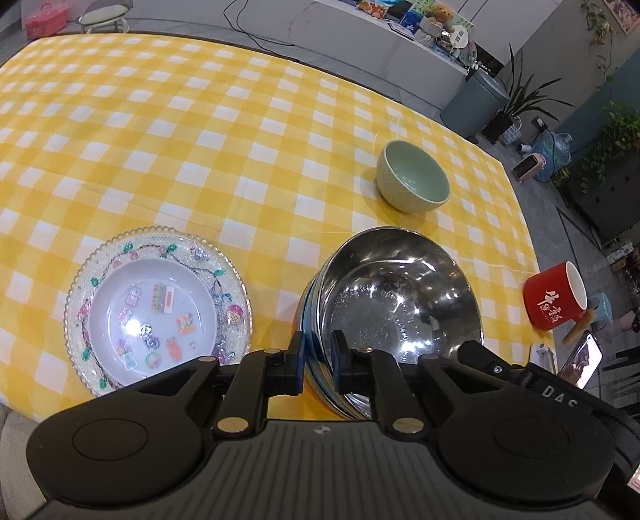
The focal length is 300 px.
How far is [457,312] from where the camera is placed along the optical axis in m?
0.192

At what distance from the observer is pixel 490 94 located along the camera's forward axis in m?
1.198

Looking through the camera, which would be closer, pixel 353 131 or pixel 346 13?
pixel 353 131

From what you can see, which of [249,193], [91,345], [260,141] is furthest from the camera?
[260,141]

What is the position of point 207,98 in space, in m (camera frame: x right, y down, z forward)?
(-0.149, -0.222, 0.328)

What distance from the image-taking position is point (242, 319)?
214 mm

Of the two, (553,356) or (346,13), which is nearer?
(553,356)

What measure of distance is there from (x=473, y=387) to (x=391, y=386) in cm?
2.8

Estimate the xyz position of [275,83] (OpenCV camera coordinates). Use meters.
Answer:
(-0.069, -0.280, 0.390)

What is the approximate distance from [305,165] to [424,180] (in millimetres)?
155

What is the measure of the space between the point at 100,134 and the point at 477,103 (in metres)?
1.692

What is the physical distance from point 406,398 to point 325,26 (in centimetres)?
170.9

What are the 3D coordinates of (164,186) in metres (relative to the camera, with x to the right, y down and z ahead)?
(-0.152, -0.078, 0.256)

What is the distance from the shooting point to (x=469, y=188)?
0.462 meters

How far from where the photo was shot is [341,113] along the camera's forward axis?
412mm

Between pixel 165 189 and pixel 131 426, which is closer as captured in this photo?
pixel 131 426

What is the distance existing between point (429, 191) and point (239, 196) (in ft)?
0.767

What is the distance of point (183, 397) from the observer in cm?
6.7

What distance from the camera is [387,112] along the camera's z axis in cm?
46.7

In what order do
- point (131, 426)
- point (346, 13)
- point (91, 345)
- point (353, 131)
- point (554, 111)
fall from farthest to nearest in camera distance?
1. point (554, 111)
2. point (346, 13)
3. point (353, 131)
4. point (91, 345)
5. point (131, 426)

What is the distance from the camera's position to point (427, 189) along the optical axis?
359mm

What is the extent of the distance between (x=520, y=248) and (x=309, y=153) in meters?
0.408

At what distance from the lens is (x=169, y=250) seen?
22.1 centimetres
